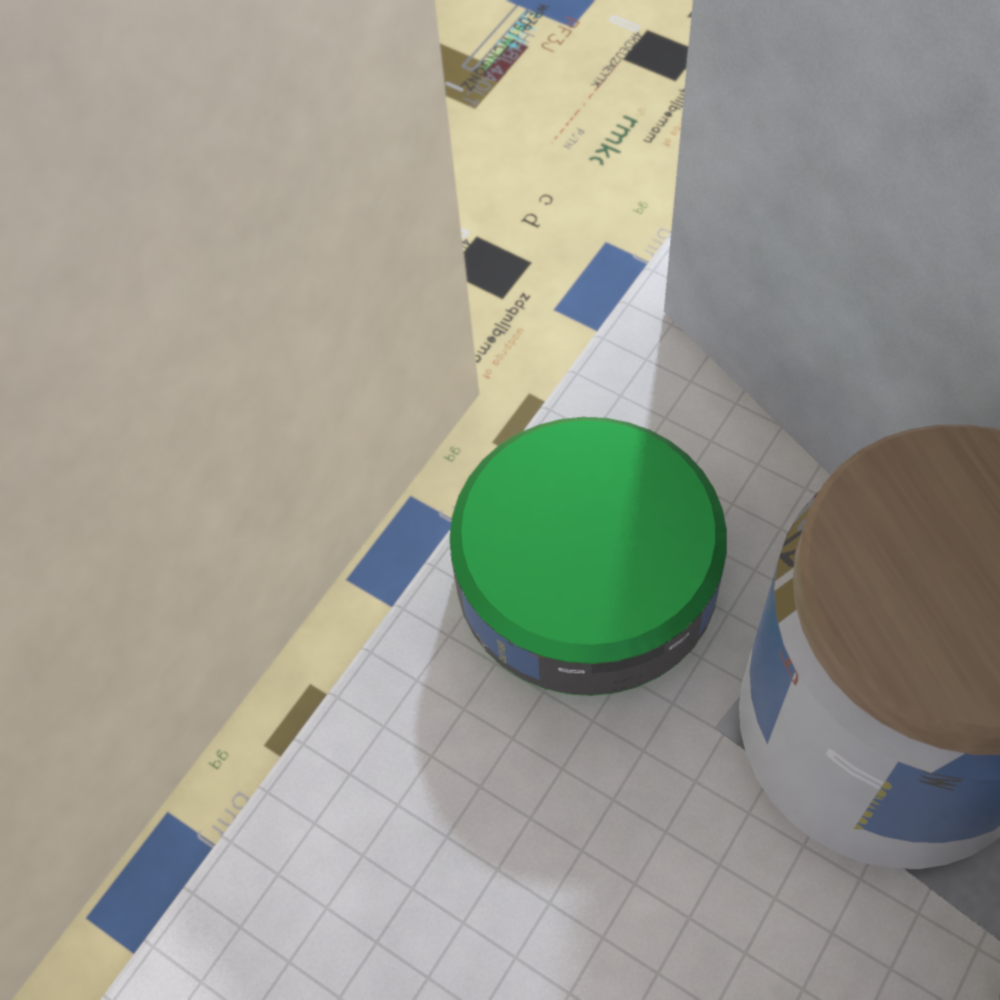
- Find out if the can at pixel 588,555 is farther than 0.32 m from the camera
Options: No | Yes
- Yes
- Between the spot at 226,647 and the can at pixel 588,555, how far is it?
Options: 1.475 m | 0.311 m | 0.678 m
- 0.678 m
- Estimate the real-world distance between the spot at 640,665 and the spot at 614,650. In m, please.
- 0.014 m
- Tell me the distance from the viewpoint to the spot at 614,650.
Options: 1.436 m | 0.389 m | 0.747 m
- 0.389 m
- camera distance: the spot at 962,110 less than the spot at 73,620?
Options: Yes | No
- Yes
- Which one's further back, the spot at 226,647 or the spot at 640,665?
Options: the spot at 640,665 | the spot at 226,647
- the spot at 226,647
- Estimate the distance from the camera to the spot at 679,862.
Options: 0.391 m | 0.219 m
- 0.391 m
